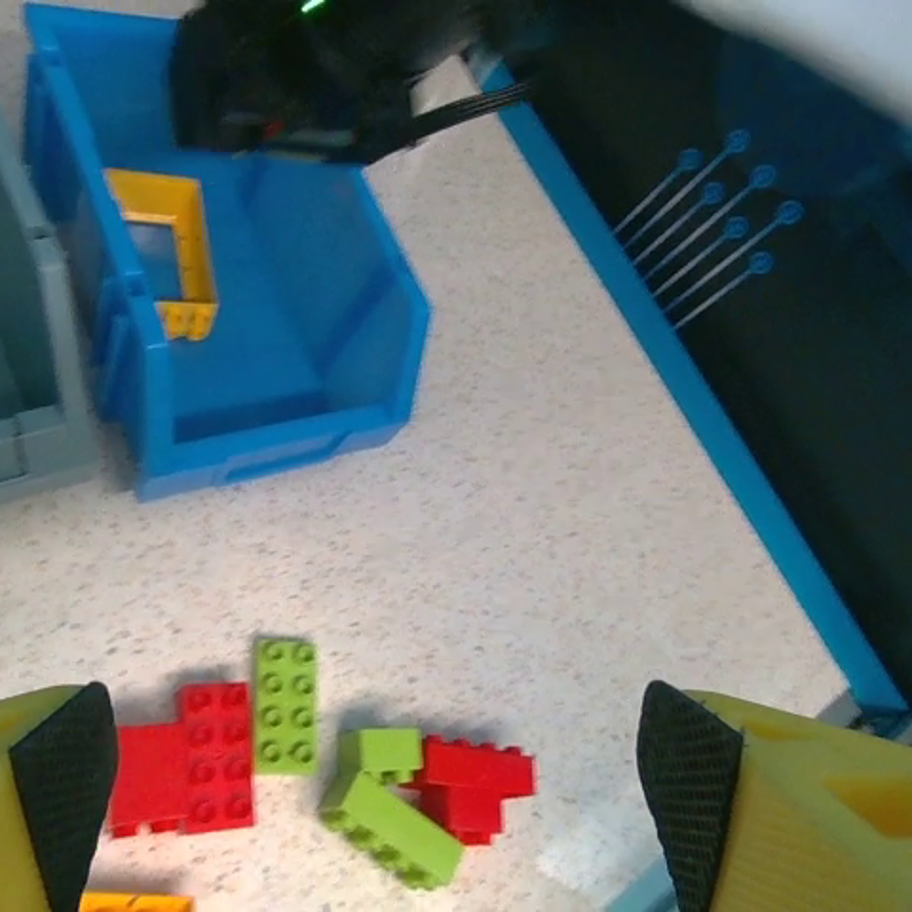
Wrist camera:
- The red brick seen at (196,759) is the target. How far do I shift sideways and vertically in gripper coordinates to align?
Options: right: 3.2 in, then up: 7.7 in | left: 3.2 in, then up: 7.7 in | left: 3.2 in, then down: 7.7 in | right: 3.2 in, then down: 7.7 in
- left: 3.2 in, then down: 7.7 in
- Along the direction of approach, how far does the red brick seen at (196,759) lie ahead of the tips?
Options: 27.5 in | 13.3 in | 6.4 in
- 6.4 in
